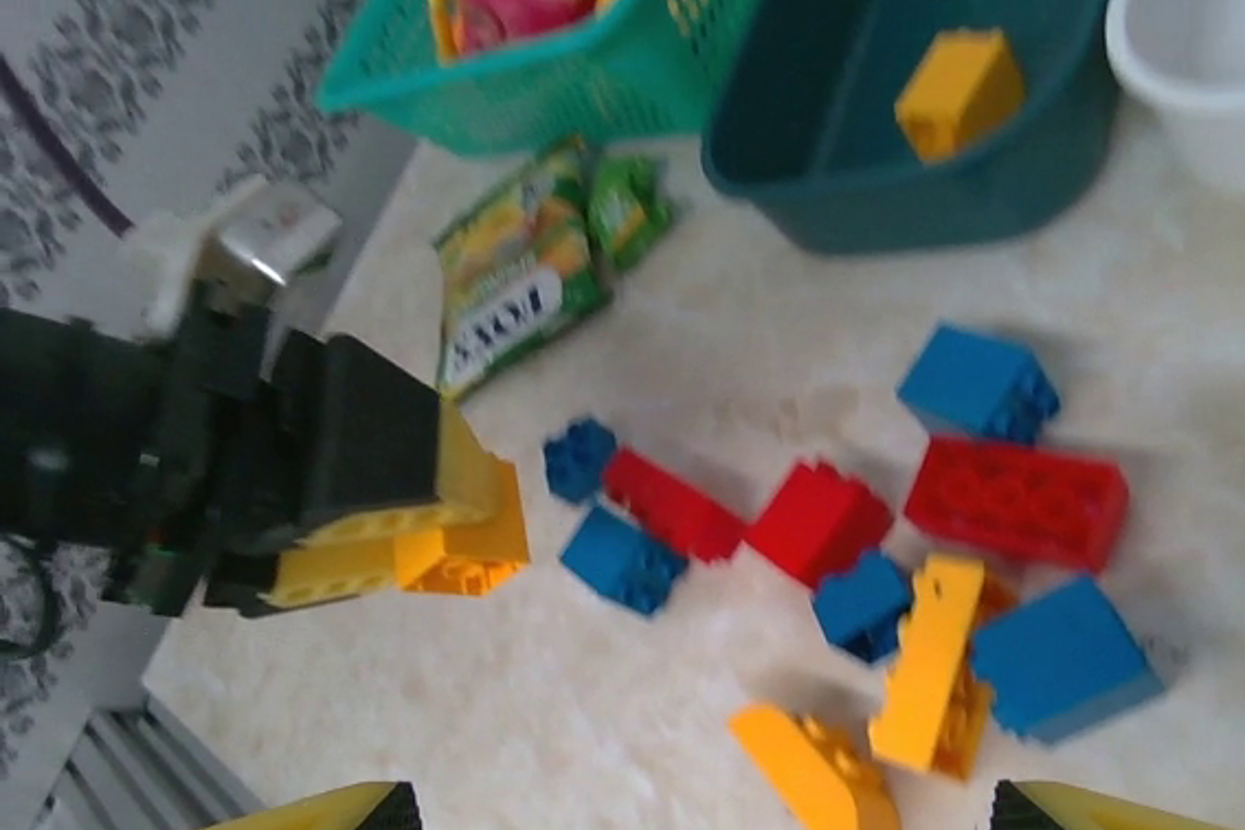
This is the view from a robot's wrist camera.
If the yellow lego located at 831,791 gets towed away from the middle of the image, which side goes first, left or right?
right
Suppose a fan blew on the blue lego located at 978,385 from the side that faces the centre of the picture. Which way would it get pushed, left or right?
right
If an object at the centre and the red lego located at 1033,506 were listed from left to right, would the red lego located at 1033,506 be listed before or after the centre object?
after
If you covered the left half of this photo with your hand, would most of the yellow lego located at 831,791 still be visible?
yes
